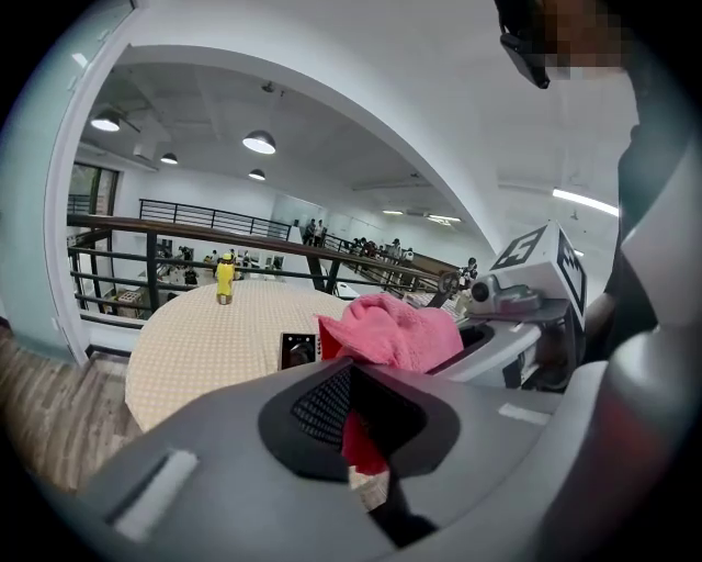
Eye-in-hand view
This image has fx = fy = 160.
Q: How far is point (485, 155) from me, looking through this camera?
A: About 224 centimeters from the camera.
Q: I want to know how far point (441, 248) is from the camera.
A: Depth: 634 centimeters.
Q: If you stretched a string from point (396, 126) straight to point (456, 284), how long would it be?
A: Estimated: 152 centimeters.
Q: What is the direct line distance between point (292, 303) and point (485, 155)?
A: Estimated: 411 centimeters.
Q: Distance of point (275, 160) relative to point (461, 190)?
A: Estimated: 602 centimeters.
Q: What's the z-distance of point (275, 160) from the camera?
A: 496 centimeters.
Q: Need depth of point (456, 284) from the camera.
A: The depth is 106 centimeters.
